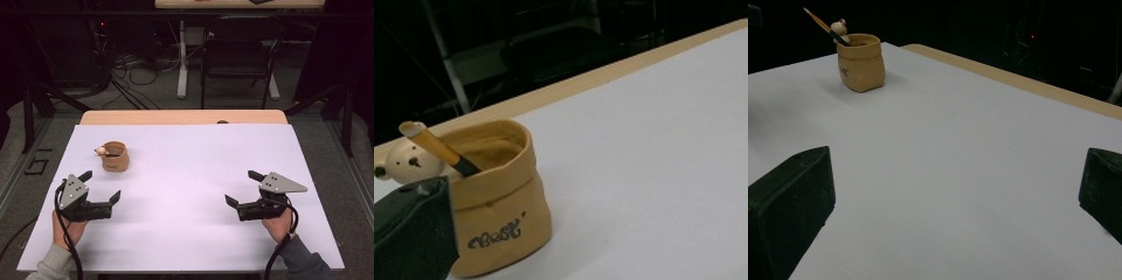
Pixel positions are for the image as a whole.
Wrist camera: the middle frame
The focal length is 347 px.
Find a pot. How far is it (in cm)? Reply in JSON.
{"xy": [498, 201], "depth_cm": 20.1}
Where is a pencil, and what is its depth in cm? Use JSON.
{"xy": [435, 147], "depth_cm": 15.2}
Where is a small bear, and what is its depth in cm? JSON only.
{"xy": [411, 162], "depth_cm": 16.9}
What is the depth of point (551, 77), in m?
1.166
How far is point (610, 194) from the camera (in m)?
0.281
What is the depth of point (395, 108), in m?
1.609
